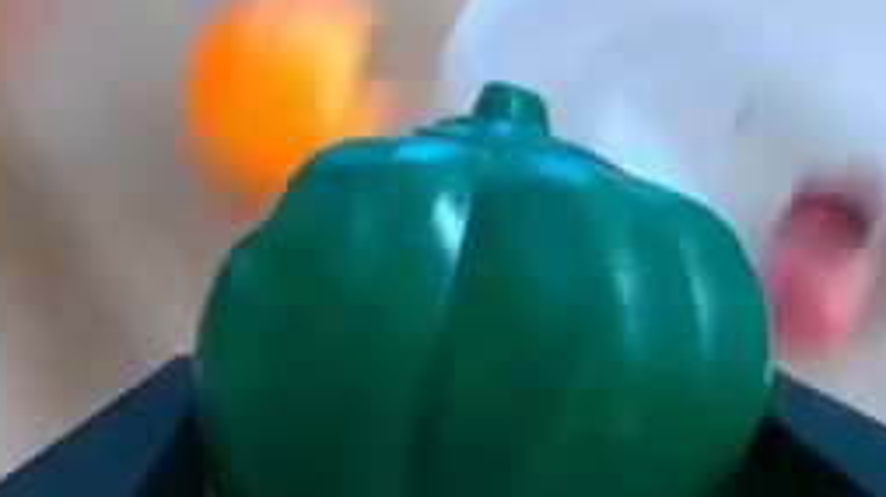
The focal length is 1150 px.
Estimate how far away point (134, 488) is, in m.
0.08
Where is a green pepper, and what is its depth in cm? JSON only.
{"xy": [488, 327], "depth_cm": 7.9}
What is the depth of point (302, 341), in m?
0.08
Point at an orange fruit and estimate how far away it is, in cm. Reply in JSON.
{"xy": [285, 99], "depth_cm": 29.7}
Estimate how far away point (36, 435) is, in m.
0.29
